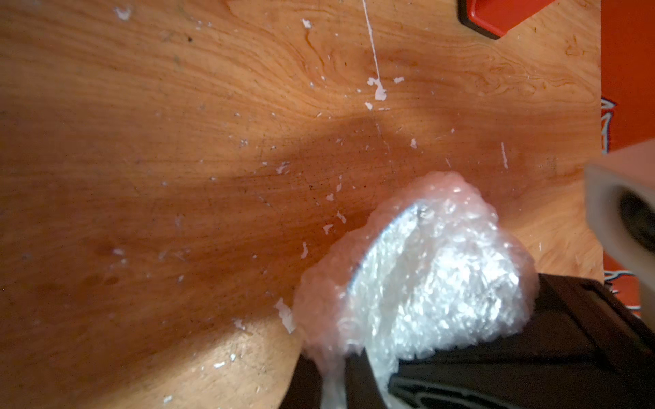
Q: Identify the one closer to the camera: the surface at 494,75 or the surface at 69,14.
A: surface at 69,14
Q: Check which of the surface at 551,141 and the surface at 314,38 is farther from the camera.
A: surface at 551,141
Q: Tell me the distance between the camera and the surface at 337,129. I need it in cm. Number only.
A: 13.7
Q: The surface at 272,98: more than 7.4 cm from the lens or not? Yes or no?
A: Yes.
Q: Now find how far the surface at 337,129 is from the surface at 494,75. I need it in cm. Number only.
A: 20.3
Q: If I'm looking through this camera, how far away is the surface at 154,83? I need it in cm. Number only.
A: 9.3
